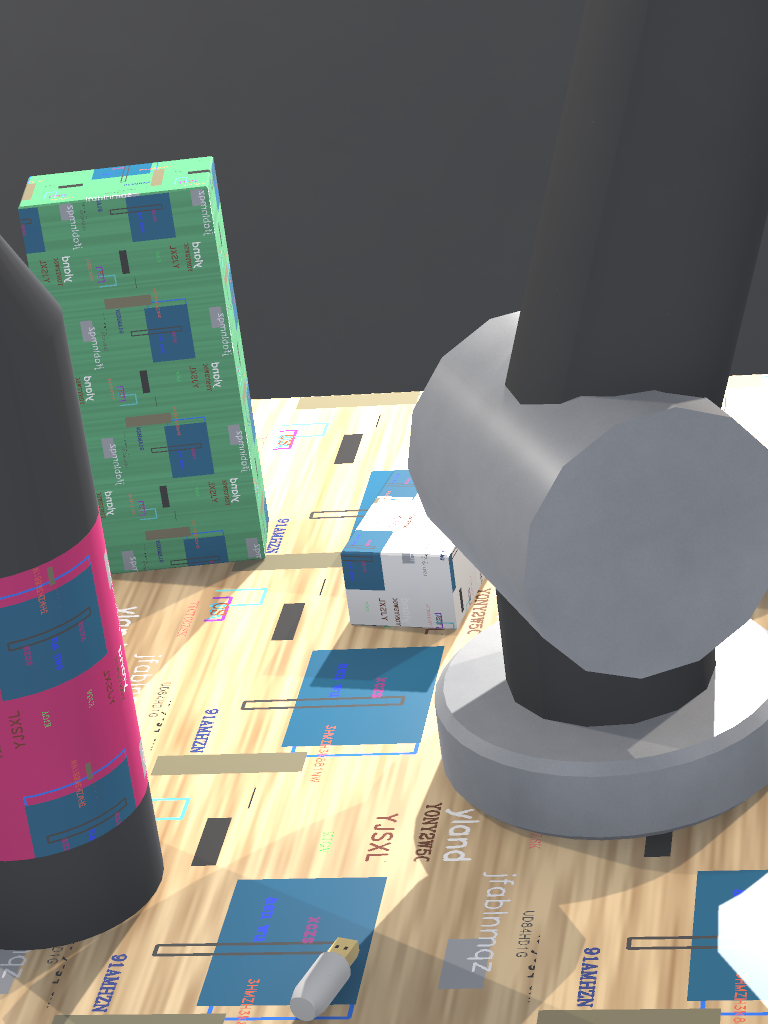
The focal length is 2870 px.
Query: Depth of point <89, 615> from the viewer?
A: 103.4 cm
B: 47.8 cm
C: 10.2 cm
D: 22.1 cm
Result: A: 103.4 cm
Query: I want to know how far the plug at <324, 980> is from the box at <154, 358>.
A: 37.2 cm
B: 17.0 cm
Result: A: 37.2 cm
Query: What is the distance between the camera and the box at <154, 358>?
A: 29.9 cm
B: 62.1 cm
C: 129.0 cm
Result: C: 129.0 cm
